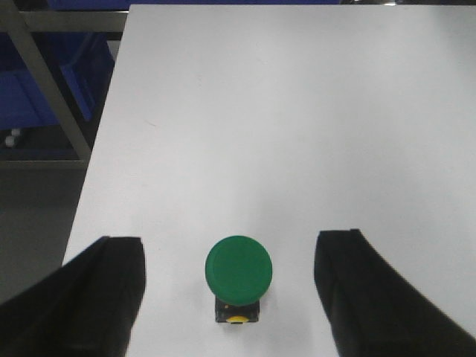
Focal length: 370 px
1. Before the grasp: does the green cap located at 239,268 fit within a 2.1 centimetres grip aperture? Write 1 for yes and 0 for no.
0
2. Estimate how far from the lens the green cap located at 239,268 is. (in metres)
0.209
